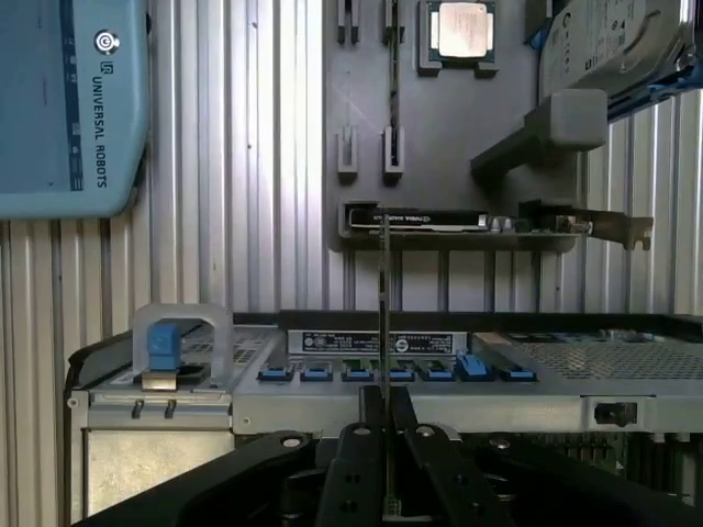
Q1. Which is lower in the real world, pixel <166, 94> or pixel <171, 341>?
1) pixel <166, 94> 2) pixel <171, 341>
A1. 1) pixel <166, 94>

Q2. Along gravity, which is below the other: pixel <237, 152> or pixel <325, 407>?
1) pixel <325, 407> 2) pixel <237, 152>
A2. 2) pixel <237, 152>

